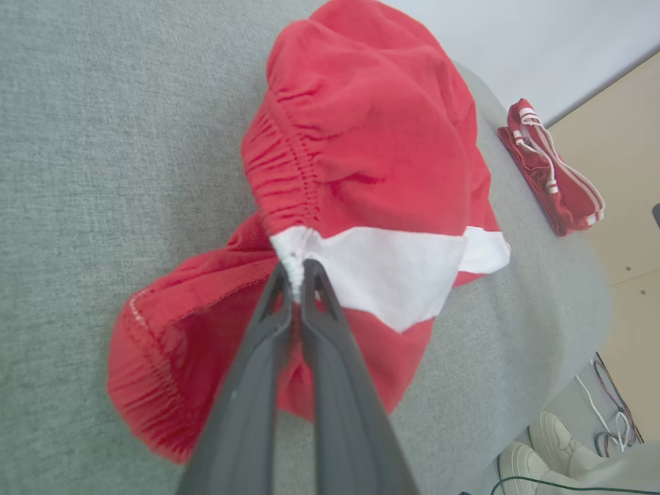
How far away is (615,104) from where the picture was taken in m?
1.219

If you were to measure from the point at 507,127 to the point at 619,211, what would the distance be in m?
1.158

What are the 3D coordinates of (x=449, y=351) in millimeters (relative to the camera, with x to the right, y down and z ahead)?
(79, 70, 227)

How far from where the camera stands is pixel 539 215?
436 millimetres

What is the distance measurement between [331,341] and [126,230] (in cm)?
9.6

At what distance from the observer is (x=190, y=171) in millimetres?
151

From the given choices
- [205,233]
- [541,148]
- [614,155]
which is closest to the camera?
[205,233]

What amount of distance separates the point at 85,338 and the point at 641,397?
1.900 metres

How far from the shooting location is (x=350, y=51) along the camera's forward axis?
140mm

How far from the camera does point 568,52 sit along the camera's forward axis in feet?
3.131

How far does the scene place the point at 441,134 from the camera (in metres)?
0.136

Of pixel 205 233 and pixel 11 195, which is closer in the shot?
pixel 11 195

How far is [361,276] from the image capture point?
12.5cm

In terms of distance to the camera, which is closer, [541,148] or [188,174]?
[188,174]

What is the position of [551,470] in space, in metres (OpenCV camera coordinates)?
(0.583, 0.588, 0.883)

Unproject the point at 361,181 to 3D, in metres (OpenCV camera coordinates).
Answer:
(0.012, -0.024, 0.126)

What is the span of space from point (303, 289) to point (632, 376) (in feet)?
5.963

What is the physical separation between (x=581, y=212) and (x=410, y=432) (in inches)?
15.11

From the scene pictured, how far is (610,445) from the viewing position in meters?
1.171

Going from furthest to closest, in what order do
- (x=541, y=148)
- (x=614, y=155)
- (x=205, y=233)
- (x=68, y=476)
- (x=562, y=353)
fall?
(x=614, y=155)
(x=541, y=148)
(x=562, y=353)
(x=205, y=233)
(x=68, y=476)

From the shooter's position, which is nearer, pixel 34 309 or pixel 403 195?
pixel 34 309

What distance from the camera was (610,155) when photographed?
1.261 m

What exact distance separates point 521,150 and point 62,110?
0.481 m
